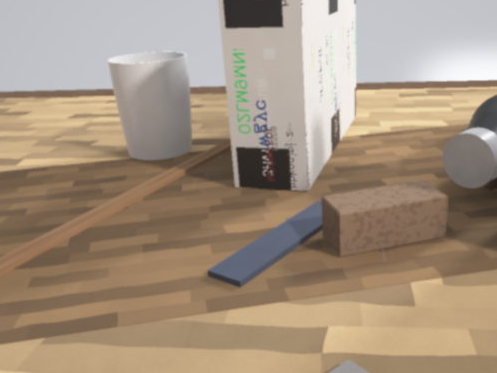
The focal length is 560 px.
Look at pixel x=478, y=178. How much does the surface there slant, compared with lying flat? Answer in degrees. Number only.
90
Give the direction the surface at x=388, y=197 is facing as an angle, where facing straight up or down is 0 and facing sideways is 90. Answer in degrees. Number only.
0
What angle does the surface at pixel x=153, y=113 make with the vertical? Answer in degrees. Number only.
3
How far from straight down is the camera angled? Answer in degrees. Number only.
69
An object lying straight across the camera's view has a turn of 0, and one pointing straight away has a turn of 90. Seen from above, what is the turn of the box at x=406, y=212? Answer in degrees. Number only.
13
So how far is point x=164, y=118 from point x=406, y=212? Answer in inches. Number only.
8.2
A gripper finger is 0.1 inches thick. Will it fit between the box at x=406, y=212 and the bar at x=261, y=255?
yes
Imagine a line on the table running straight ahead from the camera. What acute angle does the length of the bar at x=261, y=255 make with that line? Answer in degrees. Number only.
41
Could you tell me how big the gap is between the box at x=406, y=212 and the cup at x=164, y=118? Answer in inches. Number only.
6.8
